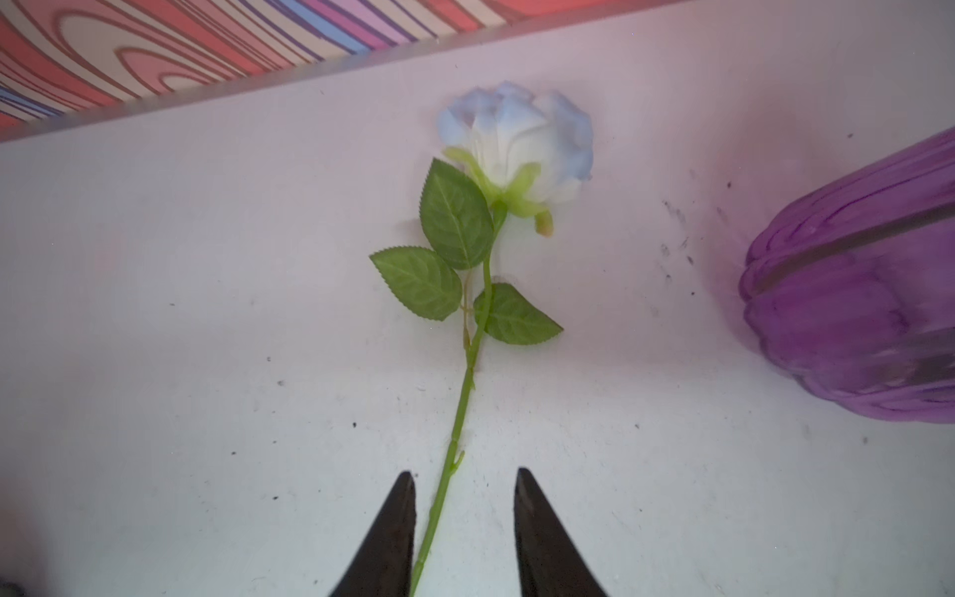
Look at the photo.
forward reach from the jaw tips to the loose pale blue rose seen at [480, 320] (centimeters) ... 10.4
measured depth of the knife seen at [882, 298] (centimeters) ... no knife in this image
